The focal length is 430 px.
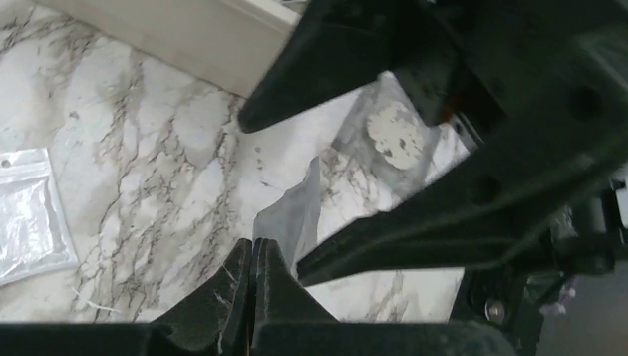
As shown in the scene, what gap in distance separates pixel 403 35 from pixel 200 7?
0.600 ft

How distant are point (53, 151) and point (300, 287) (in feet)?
1.033

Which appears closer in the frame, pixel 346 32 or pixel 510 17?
pixel 510 17

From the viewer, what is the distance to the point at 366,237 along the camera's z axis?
0.145 metres

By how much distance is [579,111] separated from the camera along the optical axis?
99 millimetres

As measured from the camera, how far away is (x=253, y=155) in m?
0.419

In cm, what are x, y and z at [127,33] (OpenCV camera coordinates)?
(-16.4, -12.6, 36.8)

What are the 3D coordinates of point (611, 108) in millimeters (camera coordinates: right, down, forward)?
(60, -14, 92)

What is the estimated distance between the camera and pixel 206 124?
40.5 cm

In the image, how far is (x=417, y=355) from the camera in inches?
1.30

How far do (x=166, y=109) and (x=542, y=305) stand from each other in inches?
19.41

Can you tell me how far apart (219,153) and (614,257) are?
1.252ft

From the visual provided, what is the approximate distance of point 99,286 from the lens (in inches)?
12.42

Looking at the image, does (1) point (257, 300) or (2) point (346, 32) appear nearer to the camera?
(1) point (257, 300)

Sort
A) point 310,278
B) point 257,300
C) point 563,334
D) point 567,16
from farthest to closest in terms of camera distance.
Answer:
point 563,334 > point 310,278 > point 567,16 > point 257,300

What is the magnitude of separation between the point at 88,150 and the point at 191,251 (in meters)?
0.121

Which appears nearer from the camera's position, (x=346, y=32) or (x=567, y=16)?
(x=567, y=16)

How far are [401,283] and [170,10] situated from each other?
33.8 cm

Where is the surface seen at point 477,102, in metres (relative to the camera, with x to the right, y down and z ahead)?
(0.065, -0.030, 0.178)

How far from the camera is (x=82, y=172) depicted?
0.336m

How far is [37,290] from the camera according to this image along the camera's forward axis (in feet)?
0.965

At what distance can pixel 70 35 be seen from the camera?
0.368 metres

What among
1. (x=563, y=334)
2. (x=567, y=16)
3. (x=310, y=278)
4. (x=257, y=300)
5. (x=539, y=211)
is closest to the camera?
(x=257, y=300)
